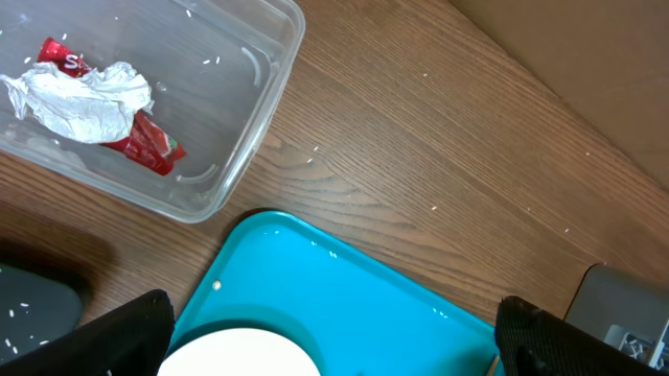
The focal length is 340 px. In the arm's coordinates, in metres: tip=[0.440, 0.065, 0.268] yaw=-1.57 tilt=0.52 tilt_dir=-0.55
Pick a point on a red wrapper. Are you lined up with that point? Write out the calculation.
Red wrapper: pixel (147, 146)
Spot straight below the gripper: (260, 216)
Gap right in the image: about -0.099 m
Gap up in the image: about 0.066 m
Image right, in the arm's axes = (cos(yaw), sin(yaw)) = (cos(-1.57), sin(-1.57)) = (0.001, -1.000)
Image up, in the arm's axes = (-sin(yaw), cos(yaw)) = (1.000, 0.001)
Move = gap right * image right + gap up * image up = -0.099 * (0.001, -1.000) + 0.066 * (1.000, 0.001) = (0.066, 0.099) m
New position = tip + move = (0.440, 0.065) + (0.066, 0.099) = (0.506, 0.164) m
Length of the move = sqrt(0.066^2 + 0.099^2) = 0.119 m
Lined up (within 0.02 m)? 0.119 >= 0.02, so no
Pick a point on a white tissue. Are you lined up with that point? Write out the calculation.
White tissue: pixel (87, 106)
Spot straight below the gripper: (260, 216)
Gap right in the image: about -0.138 m
Gap up in the image: about 0.095 m
Image right, in the arm's axes = (cos(yaw), sin(yaw)) = (cos(-1.57), sin(-1.57)) = (0.001, -1.000)
Image up, in the arm's axes = (-sin(yaw), cos(yaw)) = (1.000, 0.001)
Move = gap right * image right + gap up * image up = -0.138 * (0.001, -1.000) + 0.095 * (1.000, 0.001) = (0.095, 0.138) m
New position = tip + move = (0.440, 0.065) + (0.095, 0.138) = (0.535, 0.203) m
Length of the move = sqrt(0.095^2 + 0.138^2) = 0.168 m
Lined up (within 0.02 m)? 0.168 >= 0.02, so no
